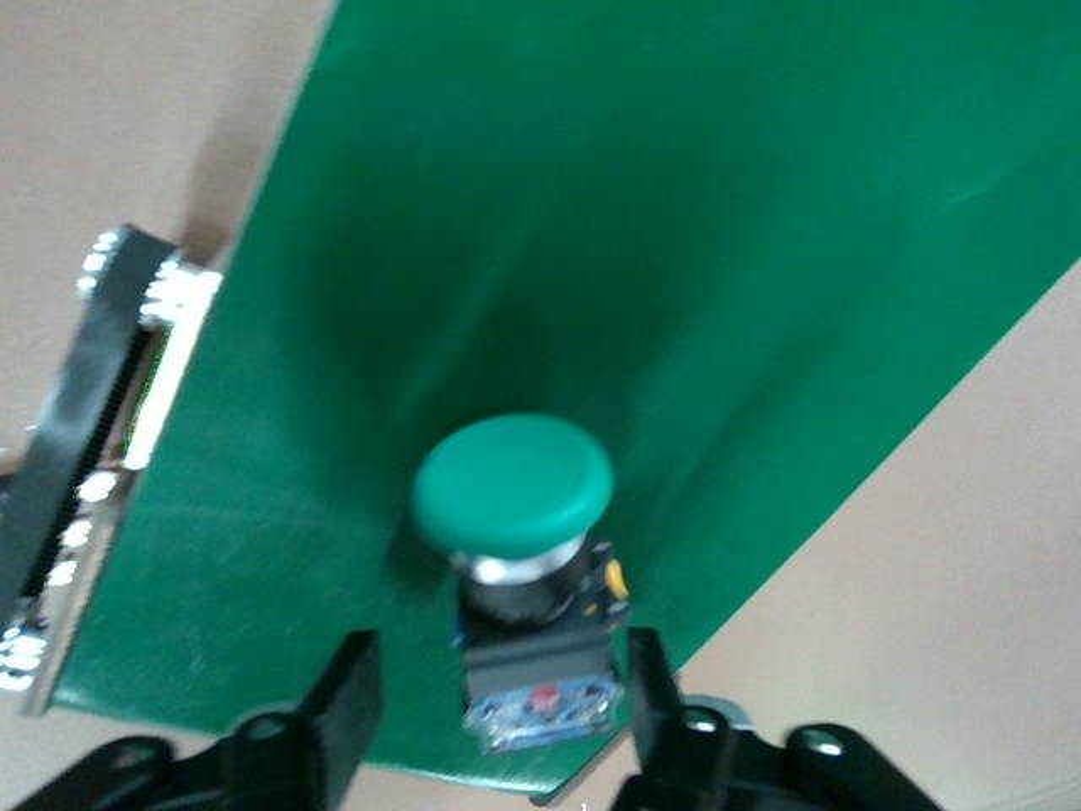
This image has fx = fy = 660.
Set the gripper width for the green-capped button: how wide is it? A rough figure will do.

4 cm

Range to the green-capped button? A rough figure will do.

12 cm

